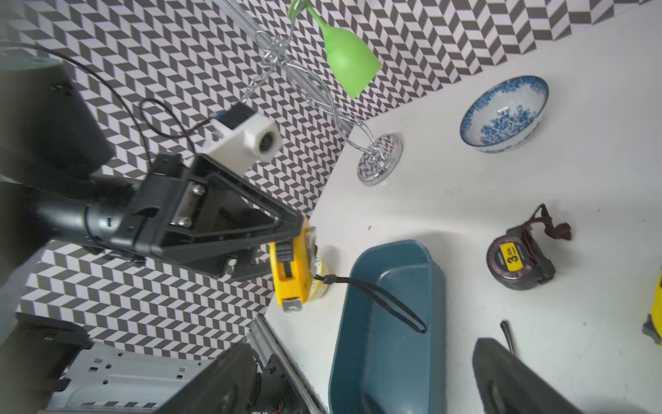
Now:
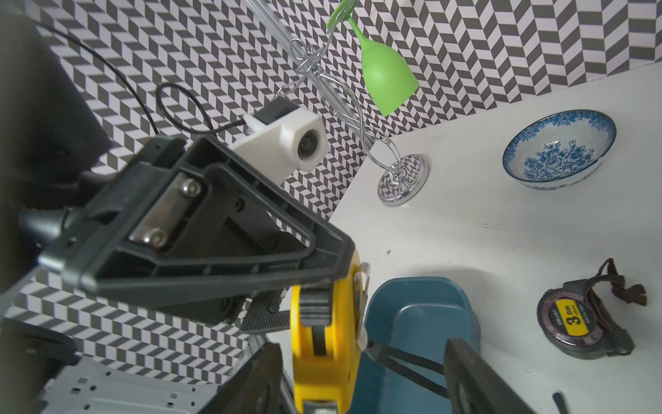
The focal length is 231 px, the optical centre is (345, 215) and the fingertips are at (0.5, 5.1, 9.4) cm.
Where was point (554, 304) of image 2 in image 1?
[499, 248]
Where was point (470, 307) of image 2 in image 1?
[432, 261]
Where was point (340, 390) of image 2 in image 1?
[301, 292]
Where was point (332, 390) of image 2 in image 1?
[297, 292]
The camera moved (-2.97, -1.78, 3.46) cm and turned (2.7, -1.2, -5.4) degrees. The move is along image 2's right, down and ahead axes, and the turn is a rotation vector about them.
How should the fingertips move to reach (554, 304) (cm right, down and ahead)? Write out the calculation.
In image 1: (499, 248)
Lens distortion: small
Without the rotation = (499, 248) rotated by (-2.7, 1.2, 5.4) degrees = (503, 275)
Disparity in x = 503 - 554 = -51 px
Pixels from centre = 503 - 345 = 158 px
Depth = (focal length * move right - pixels from centre * move ahead) / disparity = (231 * (-2.97) - 158 * 3.46) / (-51) = (-686.07 - 546.68) / (-51) = -1232.75 / (-51) = 24.2 cm
Right of the camera ~ 21.8 cm
Down from the camera ~ 8.6 cm
From the fingertips = (right, down, depth) - fingertips = (21.8, 8.6, 24.2) - (0.5, 5.1, 9.4) = (21.3, 3.5, 14.8) cm
Is that point where the fingertips would close? no
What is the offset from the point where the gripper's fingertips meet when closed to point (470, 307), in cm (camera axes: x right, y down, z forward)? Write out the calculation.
In image 1: (432, 261)
Lens distortion: small
Without the rotation = (432, 261) rotated by (-2.7, 1.2, 5.4) degrees = (433, 281)
Disparity in x = 433 - 470 = -37 px
Pixels from centre = 433 - 345 = 88 px
Depth = (focal length * move right - pixels from centre * move ahead) / disparity = (231 * (-2.97) - 88 * 3.46) / (-37) = (-686.07 - 304.48) / (-37) = -990.55 / (-37) = 26.8 cm
Right of the camera ~ 14.3 cm
Down from the camera ~ 9.9 cm
From the fingertips = (right, down, depth) - fingertips = (14.3, 9.9, 26.8) - (0.5, 5.1, 9.4) = (13.8, 4.8, 17.4) cm
Is that point where the fingertips would close? no
